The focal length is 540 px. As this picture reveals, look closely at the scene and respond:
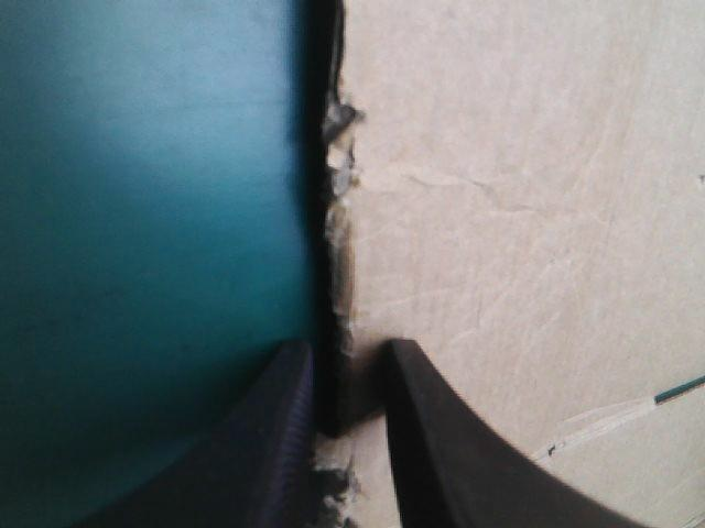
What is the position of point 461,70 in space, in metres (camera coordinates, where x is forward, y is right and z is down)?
(0.109, 0.022, -0.033)

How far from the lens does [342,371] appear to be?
0.117m

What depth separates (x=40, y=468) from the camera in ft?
0.310

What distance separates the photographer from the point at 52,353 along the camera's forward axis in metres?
0.089

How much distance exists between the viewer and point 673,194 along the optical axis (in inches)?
6.37

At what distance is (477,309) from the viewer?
0.440 feet

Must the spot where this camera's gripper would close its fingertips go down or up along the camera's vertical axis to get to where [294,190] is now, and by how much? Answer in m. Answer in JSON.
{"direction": "up", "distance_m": 0.040}

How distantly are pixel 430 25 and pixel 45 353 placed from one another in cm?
8.7

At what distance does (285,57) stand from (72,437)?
0.075 m

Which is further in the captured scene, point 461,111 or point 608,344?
point 608,344

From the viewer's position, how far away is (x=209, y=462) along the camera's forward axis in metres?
0.072

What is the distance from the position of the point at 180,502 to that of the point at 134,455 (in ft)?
0.153

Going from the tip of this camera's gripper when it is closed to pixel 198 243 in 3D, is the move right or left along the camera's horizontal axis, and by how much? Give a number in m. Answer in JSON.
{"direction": "left", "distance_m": 0.028}

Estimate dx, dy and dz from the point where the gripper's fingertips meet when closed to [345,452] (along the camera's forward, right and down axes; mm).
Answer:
(5, -2, 18)

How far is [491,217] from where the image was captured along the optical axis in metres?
0.127

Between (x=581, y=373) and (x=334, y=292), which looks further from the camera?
(x=581, y=373)

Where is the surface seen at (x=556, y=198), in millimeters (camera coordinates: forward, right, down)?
(136, 52, -10)

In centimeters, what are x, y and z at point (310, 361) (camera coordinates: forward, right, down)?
(10.6, -0.7, 2.4)

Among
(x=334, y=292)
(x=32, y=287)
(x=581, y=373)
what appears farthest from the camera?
(x=581, y=373)

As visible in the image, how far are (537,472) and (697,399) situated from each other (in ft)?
0.637

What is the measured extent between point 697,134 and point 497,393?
9.4 cm

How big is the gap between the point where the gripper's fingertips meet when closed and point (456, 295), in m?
0.031

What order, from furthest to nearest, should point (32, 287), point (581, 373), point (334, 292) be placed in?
point (581, 373) → point (334, 292) → point (32, 287)

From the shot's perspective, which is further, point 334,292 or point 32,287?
point 334,292

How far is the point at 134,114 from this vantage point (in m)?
0.085

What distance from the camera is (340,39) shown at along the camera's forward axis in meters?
0.093
